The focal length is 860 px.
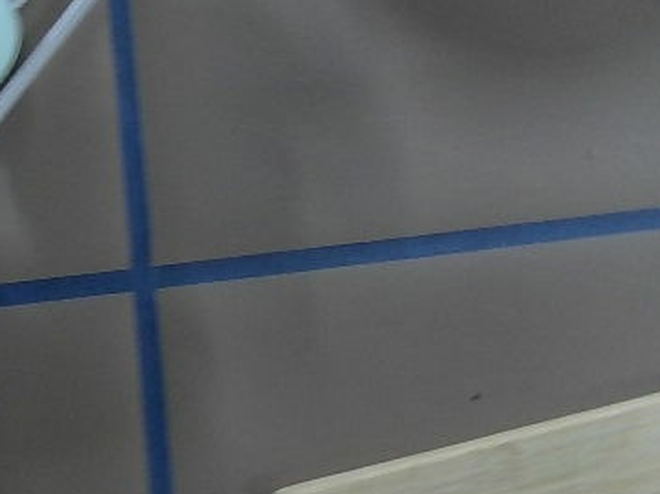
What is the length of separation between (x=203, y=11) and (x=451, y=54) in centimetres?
11.3

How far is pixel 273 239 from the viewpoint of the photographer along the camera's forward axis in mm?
366

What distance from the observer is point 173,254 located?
35.9cm

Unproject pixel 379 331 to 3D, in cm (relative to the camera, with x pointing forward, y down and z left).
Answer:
(36.6, 3.6, -2.1)

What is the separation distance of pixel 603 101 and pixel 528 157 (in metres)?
0.044

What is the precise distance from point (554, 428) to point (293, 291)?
4.64 inches

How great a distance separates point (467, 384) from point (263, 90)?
153 millimetres

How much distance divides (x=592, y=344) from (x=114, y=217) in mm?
210

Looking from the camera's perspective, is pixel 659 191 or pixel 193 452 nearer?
pixel 193 452

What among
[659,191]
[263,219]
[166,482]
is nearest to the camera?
[166,482]

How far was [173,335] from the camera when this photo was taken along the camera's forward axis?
35.4 centimetres

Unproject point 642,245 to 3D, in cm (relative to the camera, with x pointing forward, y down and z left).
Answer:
(38.9, -0.1, -13.5)

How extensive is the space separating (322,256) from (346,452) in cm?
8.2

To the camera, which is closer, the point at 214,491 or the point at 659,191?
the point at 214,491

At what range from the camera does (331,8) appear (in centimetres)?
38.5

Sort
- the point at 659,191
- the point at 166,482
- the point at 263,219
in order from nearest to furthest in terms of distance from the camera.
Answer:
the point at 166,482 < the point at 263,219 < the point at 659,191

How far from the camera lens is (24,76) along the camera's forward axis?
35.7 centimetres

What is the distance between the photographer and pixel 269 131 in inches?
14.67

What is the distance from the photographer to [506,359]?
14.63 inches

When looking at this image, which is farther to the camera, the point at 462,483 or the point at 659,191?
the point at 659,191

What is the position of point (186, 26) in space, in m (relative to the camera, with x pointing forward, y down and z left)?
(0.374, -0.098, 0.064)

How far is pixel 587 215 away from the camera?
387 mm

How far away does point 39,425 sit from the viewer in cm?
34.0
